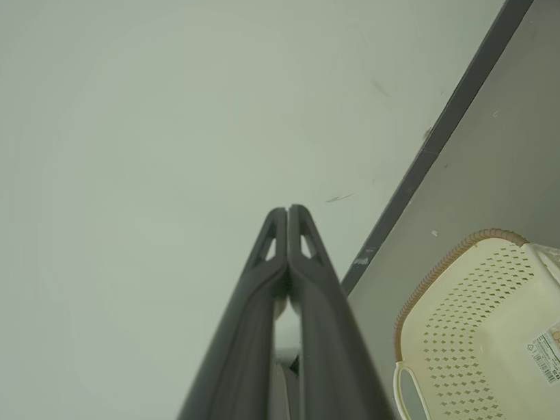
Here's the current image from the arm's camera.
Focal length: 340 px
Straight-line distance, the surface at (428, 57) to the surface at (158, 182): 52.0cm.
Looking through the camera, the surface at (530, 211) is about 46.3cm away.
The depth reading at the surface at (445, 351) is 52.2cm.
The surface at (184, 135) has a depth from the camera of 57.4cm.
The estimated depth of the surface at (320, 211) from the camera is 76.0cm.
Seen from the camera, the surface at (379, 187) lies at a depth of 74.5cm.
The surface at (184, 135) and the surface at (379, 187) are 42.6cm apart.
